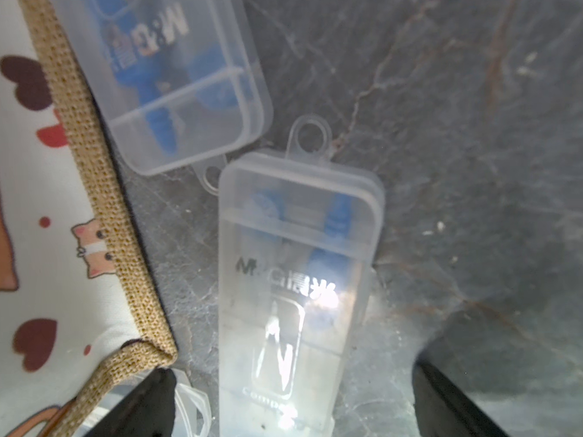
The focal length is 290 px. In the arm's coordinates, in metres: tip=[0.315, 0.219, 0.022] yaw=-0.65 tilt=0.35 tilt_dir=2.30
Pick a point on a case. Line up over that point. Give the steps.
Case: pixel (152, 17)
Where the gripper would land: (310, 348)
Error right in the picture ≈ -0.047 m
Error up in the picture ≈ 0.100 m
Picture right, in the arm's axes = (cos(yaw), sin(yaw)) = (cos(-0.65), sin(-0.65)) = (0.796, -0.605)
Picture up, in the arm's axes = (-sin(yaw), cos(yaw)) = (0.605, 0.796)
Move = error right · picture right + error up · picture up = -0.047 · (0.796, -0.605) + 0.100 · (0.605, 0.796) = (0.023, 0.108) m
Target = tip + move = (0.315, 0.219) + (0.023, 0.108) = (0.338, 0.327) m
Distance to move = √(0.023² + 0.108²) = 0.110 m
Lined up already (within 0.02 m)? 0.110 ≥ 0.02, so no
